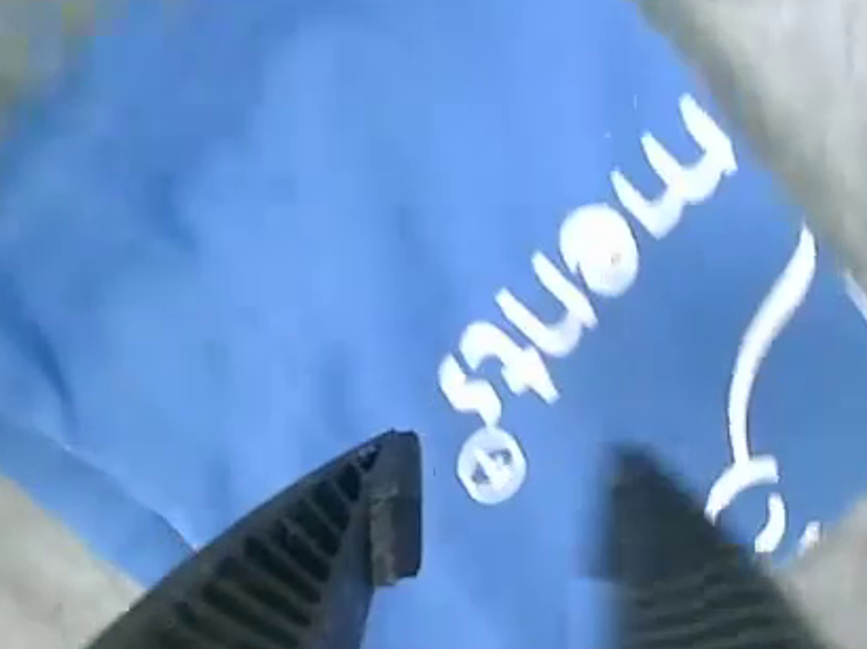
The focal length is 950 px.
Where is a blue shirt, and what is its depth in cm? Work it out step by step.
Location: (322, 159)
Edges: (142, 583), (680, 59)
Apparent size = √((680 - 142)² + (583 - 59)²) = 751 px
Physical size ≈ 16.0 cm
Depth = focal length · physical size / apparent size = 950 · 16.0 / 751 = 20.2 cm
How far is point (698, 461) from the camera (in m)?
0.210
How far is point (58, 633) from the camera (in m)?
0.223
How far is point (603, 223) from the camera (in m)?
0.192
